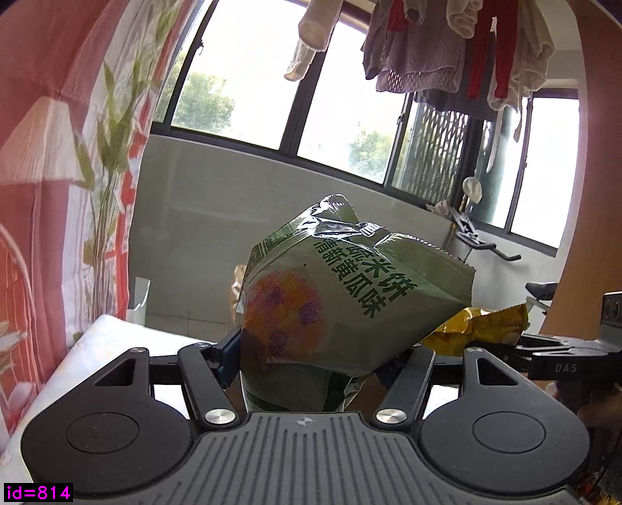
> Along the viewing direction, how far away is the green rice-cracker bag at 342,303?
Depth: 0.10 m.
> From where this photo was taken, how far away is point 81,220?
Roughly 0.44 m.
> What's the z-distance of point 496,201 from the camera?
It's 1.87 m away.
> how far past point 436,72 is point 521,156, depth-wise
My estimate is 0.54 m.
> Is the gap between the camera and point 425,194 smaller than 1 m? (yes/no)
no
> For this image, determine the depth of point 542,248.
Somewhere near 1.44 m.
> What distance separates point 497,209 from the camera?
Approximately 1.85 m.
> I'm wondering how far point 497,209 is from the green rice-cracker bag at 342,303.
It's about 2.31 m.
